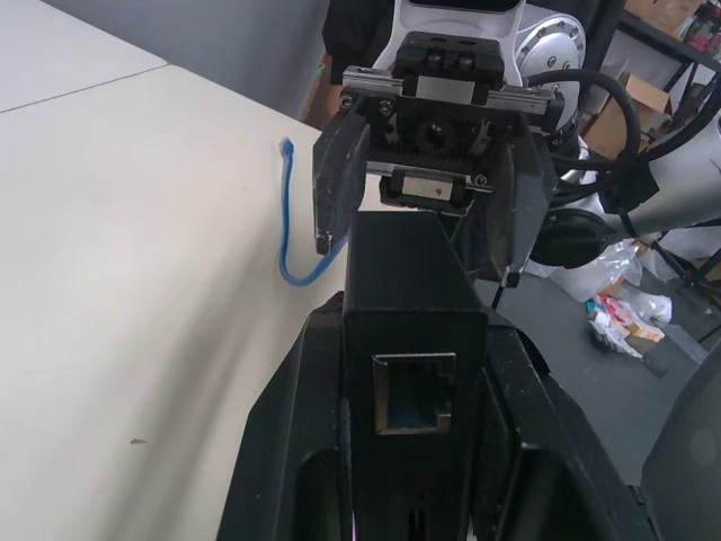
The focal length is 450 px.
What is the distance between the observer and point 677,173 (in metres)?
0.289

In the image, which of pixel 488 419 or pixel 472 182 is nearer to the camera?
pixel 488 419

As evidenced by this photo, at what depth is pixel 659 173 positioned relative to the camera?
298mm

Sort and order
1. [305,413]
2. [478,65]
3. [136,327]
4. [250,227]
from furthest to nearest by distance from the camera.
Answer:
[250,227]
[136,327]
[478,65]
[305,413]

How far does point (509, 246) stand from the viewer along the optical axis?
0.382 feet

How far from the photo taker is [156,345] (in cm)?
25.6

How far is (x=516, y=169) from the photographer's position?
0.419ft

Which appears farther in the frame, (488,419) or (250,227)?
(250,227)

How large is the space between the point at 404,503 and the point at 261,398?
0.097ft

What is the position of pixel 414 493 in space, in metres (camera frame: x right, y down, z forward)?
(0.009, 0.036, 0.072)

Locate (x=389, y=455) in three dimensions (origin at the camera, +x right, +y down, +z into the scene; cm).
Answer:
(0.5, 2.9, 7.0)

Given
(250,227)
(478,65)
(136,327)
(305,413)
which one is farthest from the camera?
(250,227)

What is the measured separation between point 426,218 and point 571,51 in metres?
0.223

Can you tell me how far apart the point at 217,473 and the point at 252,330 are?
0.101m

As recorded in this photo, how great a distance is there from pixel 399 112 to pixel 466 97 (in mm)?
24

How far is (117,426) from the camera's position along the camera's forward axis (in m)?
0.212

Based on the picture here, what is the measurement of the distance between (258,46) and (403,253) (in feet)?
2.958

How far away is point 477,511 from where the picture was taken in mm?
71

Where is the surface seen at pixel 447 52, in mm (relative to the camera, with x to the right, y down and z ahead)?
(31, -79, 158)

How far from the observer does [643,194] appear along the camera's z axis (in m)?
0.311

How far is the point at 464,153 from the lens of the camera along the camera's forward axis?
167 mm

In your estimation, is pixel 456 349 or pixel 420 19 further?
pixel 420 19

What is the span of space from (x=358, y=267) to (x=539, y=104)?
109 mm
